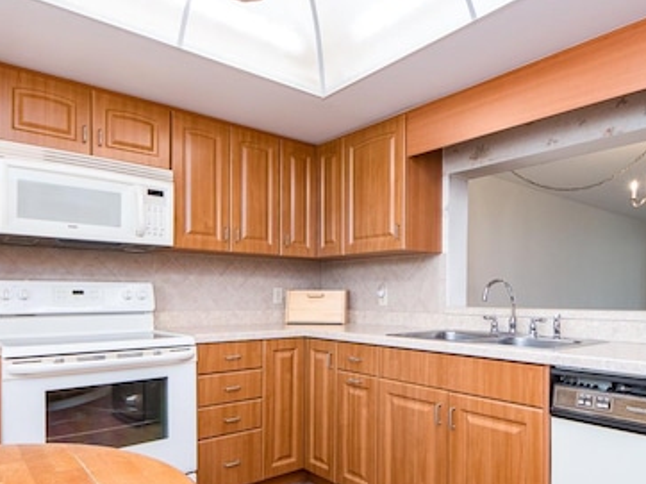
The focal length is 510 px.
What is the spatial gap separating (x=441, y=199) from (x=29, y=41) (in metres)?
2.29

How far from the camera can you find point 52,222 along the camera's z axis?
2328 millimetres

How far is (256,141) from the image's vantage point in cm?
325

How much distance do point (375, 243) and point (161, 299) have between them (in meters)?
1.35

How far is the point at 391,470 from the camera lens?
240 cm

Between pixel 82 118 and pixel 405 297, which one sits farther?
pixel 405 297

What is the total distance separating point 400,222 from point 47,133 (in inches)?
75.4

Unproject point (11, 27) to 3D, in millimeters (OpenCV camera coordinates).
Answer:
(-1270, -864, 2007)

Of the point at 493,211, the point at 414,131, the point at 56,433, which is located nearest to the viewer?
the point at 56,433

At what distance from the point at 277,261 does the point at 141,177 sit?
4.12ft

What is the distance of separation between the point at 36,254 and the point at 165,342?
909mm

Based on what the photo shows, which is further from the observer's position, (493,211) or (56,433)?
(493,211)

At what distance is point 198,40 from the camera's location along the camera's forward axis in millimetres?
2268

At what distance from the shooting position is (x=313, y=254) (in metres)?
3.45

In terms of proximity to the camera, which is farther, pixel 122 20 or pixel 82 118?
pixel 82 118

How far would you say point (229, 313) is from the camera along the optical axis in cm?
333

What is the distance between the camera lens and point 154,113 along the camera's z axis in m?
2.79

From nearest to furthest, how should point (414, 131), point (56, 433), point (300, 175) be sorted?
1. point (56, 433)
2. point (414, 131)
3. point (300, 175)

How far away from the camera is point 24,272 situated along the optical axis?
8.38 feet

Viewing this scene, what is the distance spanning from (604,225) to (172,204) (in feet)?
16.8

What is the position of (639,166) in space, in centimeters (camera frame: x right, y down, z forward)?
(257, -60, 443)

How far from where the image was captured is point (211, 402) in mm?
2550

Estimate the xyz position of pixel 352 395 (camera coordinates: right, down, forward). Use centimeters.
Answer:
(14, 81, 264)
